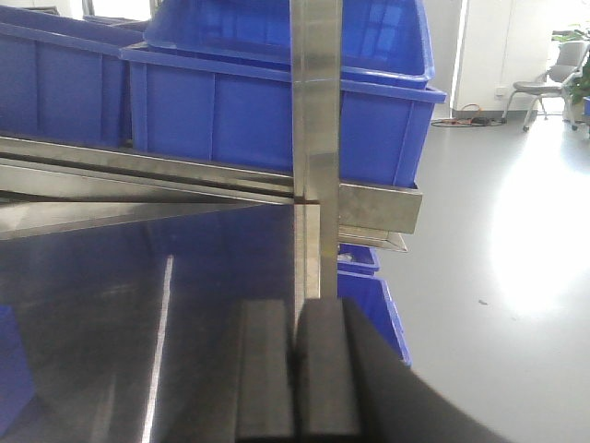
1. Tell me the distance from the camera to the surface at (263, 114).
Approximately 67.4 centimetres
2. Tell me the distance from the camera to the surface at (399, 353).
Approximately 100.6 centimetres
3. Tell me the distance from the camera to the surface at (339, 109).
Approximately 58.9 centimetres
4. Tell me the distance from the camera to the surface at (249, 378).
Approximately 8.5 centimetres
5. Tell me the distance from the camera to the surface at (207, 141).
Approximately 69.3 centimetres
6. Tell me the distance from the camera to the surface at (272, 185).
Approximately 67.3 centimetres
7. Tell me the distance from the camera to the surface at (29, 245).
Approximately 51.8 centimetres
